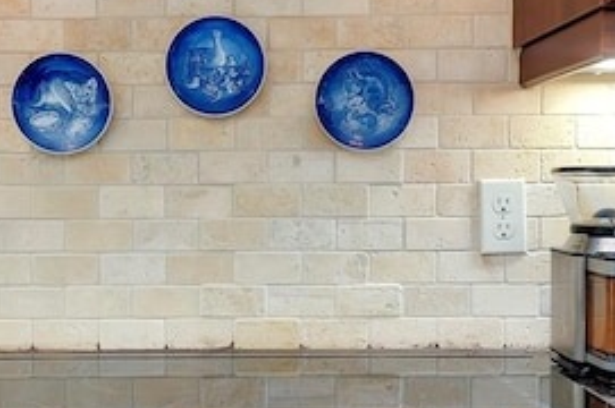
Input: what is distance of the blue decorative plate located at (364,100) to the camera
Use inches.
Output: approx. 67.9 in
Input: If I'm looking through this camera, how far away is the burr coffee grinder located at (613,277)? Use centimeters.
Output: approx. 152.5 cm
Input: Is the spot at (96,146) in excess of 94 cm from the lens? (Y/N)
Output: Y
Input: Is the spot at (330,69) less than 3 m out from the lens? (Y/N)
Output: Y
